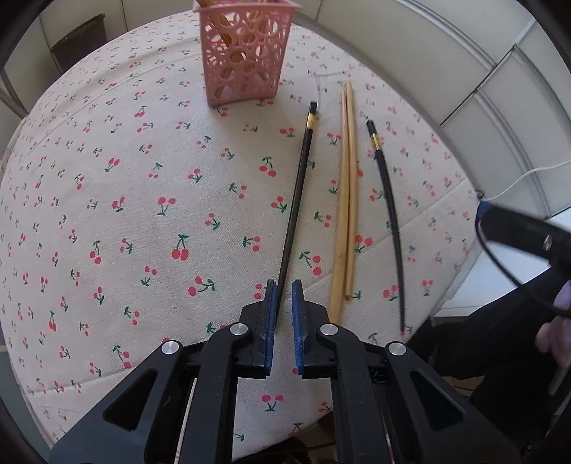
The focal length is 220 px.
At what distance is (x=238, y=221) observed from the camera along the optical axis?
147mm

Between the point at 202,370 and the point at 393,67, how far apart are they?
0.90 meters

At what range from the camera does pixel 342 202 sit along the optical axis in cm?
15.9

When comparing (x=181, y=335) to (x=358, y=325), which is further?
(x=358, y=325)

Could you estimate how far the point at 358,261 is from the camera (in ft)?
0.50

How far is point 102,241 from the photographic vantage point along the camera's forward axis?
12.3 cm

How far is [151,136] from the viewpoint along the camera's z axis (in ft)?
0.51

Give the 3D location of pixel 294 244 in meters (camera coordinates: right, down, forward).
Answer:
(0.006, 0.007, 0.149)

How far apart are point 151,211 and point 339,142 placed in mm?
167

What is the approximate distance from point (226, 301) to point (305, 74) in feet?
0.82

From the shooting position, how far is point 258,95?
179mm

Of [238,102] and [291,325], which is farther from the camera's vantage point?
[238,102]

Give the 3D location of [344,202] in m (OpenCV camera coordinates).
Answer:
(0.043, -0.023, 0.159)

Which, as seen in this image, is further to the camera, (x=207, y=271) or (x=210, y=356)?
(x=207, y=271)

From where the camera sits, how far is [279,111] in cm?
18.4

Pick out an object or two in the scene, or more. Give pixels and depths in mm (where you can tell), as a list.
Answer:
- pink perforated holder (246, 54): 129 mm
- black chopstick (296, 200): 156 mm
- cherry-print tablecloth (143, 200): 138 mm
- dark bin (79, 45)

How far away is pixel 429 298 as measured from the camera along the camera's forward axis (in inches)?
6.10

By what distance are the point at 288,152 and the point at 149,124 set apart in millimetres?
135
